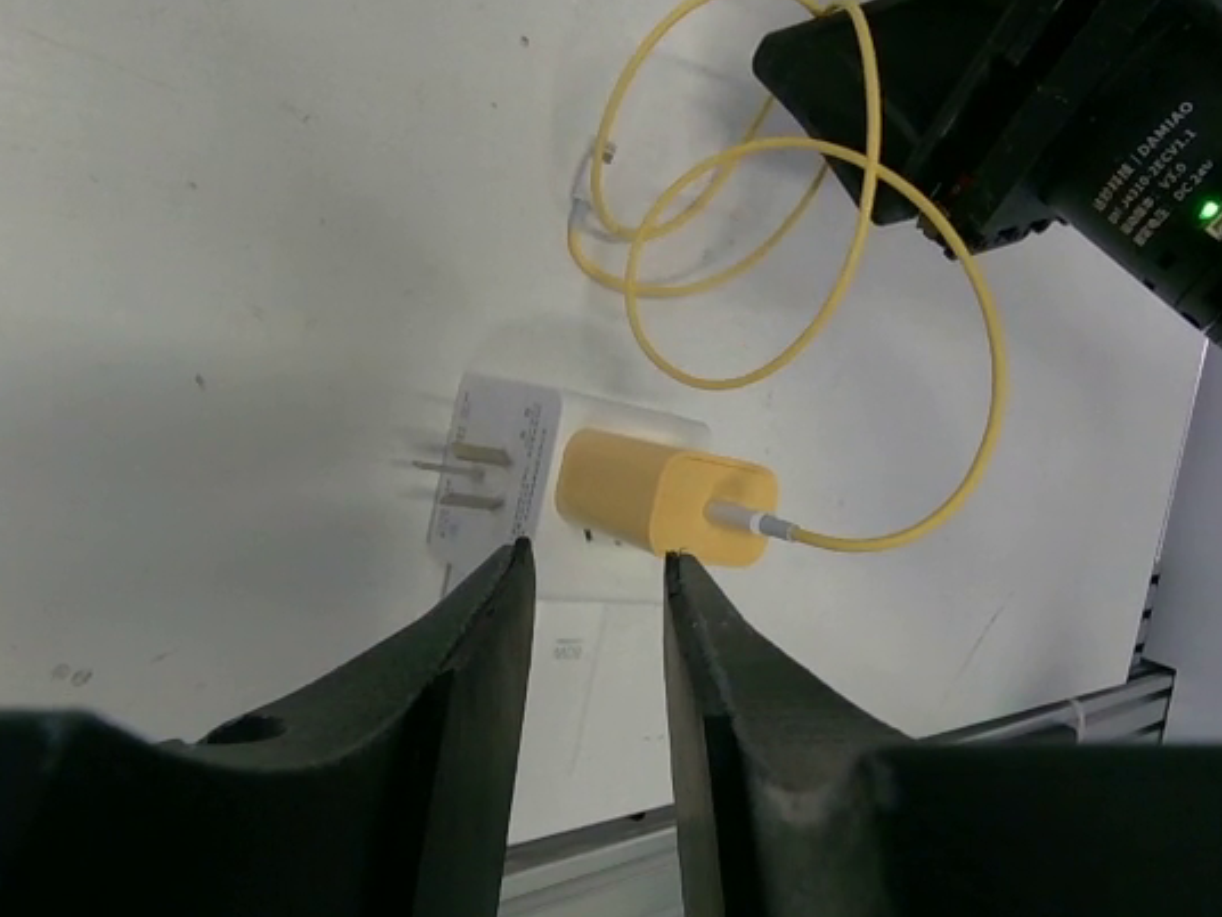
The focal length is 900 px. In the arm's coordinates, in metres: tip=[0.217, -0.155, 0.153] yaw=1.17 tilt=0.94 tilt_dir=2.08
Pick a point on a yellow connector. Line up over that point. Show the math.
Yellow connector: at (644, 491)
Going straight down, the gripper lands at: (293, 445)
Offset right in the image: about 0.051 m
Offset up in the image: about -0.003 m
Image right, in the arm's axes = (cos(yaw), sin(yaw)) = (cos(1.17), sin(1.17)) = (0.390, 0.921)
Image up, in the arm's axes = (-sin(yaw), cos(yaw)) = (-0.921, 0.390)
Move = offset right * image right + offset up * image up = 0.051 * (0.390, 0.921) + (-0.003) * (-0.921, 0.390) = (0.023, 0.046) m
Goal = tip + move = (0.217, -0.155) + (0.023, 0.046) = (0.240, -0.109) m
Length of the move = sqrt(0.023^2 + 0.046^2) = 0.051 m
Lined up already (within 0.02 m)? 0.051 >= 0.02, so no
